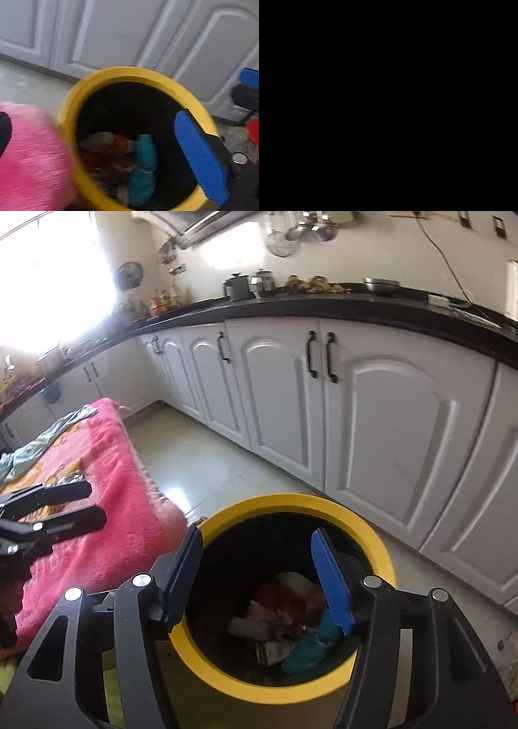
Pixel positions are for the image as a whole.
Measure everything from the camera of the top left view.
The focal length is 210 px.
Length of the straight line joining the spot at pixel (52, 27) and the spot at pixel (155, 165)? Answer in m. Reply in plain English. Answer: About 0.550 m, straight-line.
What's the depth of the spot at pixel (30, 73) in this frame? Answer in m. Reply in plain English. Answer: Approximately 0.882 m.
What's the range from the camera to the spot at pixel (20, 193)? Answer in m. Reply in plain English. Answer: Depth: 0.161 m.
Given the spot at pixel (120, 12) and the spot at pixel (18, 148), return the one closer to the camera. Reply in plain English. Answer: The spot at pixel (18, 148) is nearer the lens.
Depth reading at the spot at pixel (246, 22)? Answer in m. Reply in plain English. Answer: Depth: 0.605 m.
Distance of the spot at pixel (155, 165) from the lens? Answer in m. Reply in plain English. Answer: About 0.477 m from the camera.
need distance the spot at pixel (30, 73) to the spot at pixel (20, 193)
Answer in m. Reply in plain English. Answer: It's about 0.835 m.
